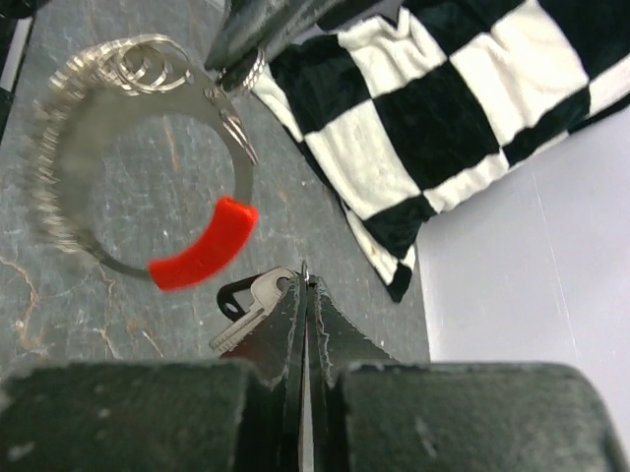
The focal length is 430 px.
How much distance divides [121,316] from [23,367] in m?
0.09

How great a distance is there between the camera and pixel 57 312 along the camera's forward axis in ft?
1.19

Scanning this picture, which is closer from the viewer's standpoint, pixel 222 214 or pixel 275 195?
pixel 222 214

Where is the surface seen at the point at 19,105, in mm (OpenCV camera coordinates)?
(-272, -120, 386)

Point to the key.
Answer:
[266, 290]

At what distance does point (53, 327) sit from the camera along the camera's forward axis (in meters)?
0.36

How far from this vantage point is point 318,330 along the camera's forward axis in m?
0.10

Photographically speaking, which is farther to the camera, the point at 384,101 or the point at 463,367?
the point at 384,101

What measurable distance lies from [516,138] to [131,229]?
0.55 metres

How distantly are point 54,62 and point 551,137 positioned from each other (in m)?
0.68

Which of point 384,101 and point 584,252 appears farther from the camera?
point 584,252

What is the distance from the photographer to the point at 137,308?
0.41m

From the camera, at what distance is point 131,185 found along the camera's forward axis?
0.45m

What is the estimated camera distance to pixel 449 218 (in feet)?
2.85

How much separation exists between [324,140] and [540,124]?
322 mm

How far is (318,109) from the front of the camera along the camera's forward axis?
2.123 ft

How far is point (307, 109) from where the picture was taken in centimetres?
65.3

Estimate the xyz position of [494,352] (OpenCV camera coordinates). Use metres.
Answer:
(0.315, 0.204, 0.744)
